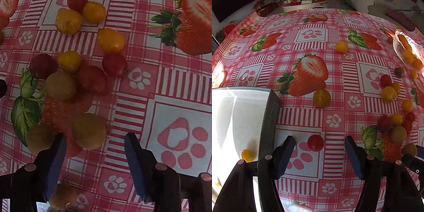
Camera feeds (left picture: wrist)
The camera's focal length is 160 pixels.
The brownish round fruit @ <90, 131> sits 11.3 cm from the camera.
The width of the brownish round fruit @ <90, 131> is 2.5 cm.
